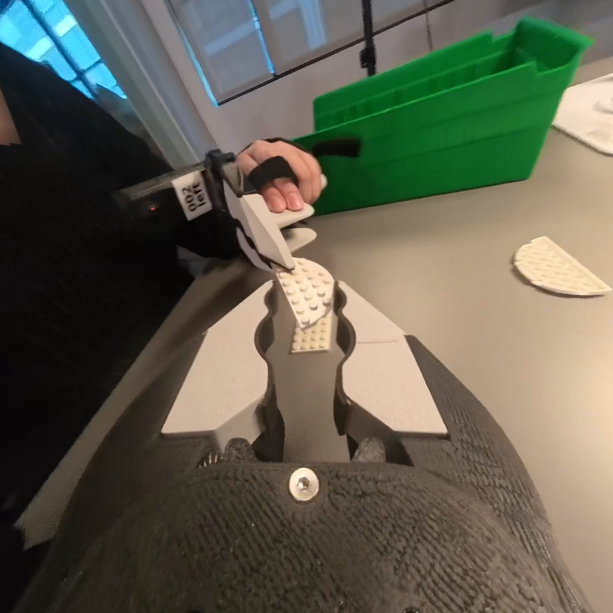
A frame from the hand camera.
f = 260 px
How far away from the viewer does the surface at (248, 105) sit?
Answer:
100.0 in
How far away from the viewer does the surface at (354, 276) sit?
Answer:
10.2 in
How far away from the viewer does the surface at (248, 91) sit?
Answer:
96.6 in
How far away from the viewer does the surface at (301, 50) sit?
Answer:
85.5 in
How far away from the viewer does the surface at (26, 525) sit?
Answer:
7.6 in
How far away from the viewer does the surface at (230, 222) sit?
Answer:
9.6 in
